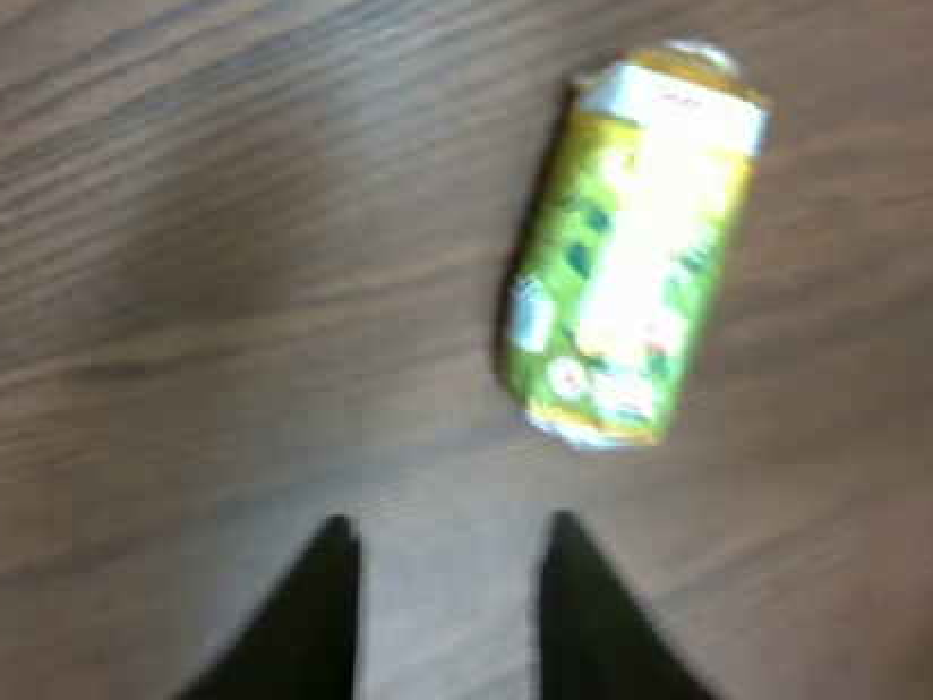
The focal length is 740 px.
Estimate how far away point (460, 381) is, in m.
0.292
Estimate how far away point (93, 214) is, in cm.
25.7
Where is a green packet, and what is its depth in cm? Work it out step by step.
Position in the image: (619, 268)
Opposite edges: (564, 438), (693, 42)
Apparent size = √((693 - 564)² + (438 - 42)²) = 416 px
Actual size ≈ 14.6 cm
Depth = focal length · actual size / apparent size = 740 · 14.6 / 416 = 26.0 cm
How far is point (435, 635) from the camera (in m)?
0.314
